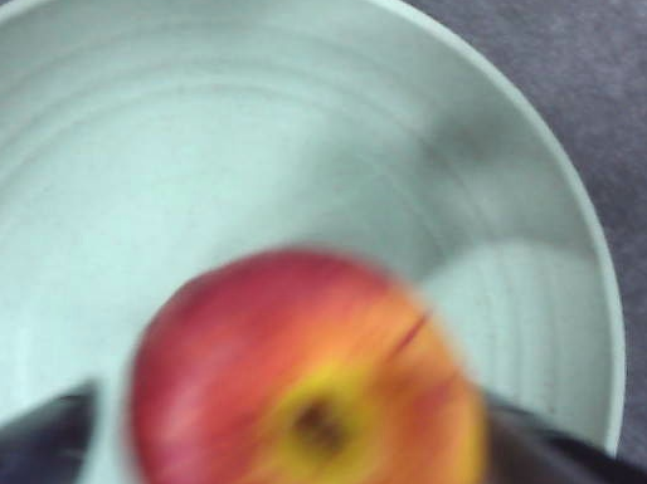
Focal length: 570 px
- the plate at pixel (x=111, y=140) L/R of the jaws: left
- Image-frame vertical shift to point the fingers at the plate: up
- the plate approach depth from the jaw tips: 43 mm
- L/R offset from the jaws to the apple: right 4 mm
